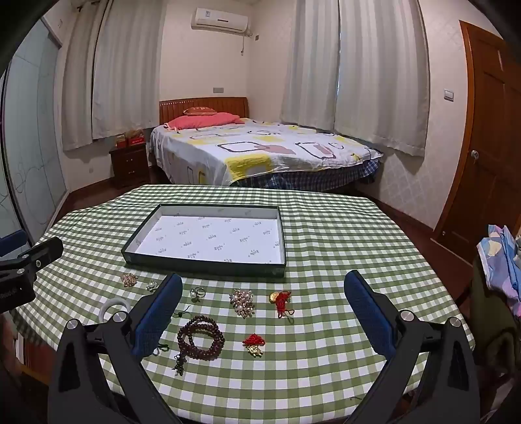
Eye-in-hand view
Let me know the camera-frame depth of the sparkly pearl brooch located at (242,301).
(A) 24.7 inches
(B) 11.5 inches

B

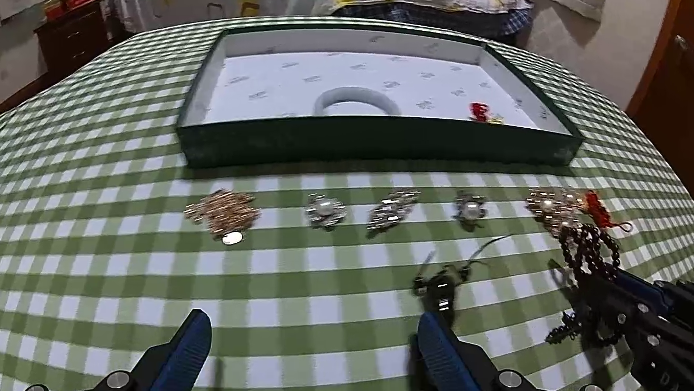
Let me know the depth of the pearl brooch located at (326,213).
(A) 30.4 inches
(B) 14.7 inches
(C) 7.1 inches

C

